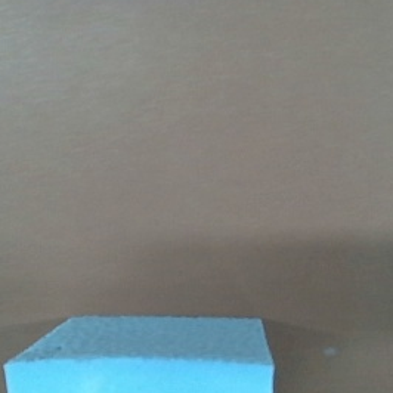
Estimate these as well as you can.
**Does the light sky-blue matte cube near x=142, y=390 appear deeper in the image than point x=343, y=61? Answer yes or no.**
No.

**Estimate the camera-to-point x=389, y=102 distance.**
174 mm.

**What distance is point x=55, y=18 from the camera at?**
175 mm.

